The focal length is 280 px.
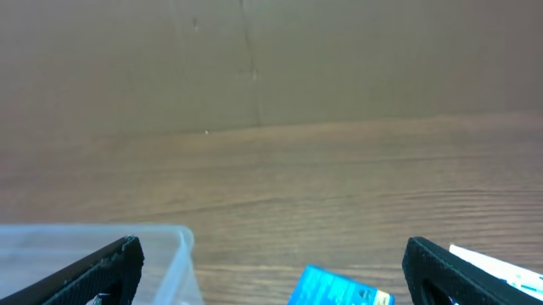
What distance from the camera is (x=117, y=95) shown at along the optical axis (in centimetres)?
63.9

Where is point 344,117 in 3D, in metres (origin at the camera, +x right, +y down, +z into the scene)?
(0.167, -0.076, 0.613)

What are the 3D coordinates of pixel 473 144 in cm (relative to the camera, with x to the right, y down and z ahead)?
(35.3, -1.2, 47.1)

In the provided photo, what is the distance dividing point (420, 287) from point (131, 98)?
2.258ft

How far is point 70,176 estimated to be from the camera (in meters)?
0.559

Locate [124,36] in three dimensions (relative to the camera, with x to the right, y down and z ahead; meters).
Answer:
(-0.302, -0.240, 0.570)

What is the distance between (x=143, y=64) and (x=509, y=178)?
688mm

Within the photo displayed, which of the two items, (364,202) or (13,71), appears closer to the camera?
(364,202)

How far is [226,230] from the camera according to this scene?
0.375 m

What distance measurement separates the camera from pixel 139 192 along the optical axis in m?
0.476

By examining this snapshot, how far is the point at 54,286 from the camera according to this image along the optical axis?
0.201ft

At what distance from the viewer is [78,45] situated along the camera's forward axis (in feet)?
1.927

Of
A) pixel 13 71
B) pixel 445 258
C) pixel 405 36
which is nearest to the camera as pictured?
pixel 445 258

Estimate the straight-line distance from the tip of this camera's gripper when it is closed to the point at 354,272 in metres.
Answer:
0.241

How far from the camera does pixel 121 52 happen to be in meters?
0.587

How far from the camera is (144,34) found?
22.22 inches

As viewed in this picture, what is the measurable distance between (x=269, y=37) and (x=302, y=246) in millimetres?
405

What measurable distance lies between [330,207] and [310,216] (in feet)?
0.108

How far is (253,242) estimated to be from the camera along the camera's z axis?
350 mm

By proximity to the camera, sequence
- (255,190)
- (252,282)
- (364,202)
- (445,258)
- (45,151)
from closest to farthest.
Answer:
(445,258) < (252,282) < (364,202) < (255,190) < (45,151)

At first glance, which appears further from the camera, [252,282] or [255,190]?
[255,190]

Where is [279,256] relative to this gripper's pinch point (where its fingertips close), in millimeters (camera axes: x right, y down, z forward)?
(13, 90, 232)

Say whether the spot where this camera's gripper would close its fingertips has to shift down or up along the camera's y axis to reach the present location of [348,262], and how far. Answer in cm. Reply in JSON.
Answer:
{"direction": "down", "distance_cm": 8.9}

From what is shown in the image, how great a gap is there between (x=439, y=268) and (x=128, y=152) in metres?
0.660

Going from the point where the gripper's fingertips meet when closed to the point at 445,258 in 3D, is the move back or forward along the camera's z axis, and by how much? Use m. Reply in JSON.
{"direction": "back", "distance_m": 0.022}

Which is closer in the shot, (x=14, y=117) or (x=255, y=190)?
(x=255, y=190)

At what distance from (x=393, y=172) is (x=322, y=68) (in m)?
0.257
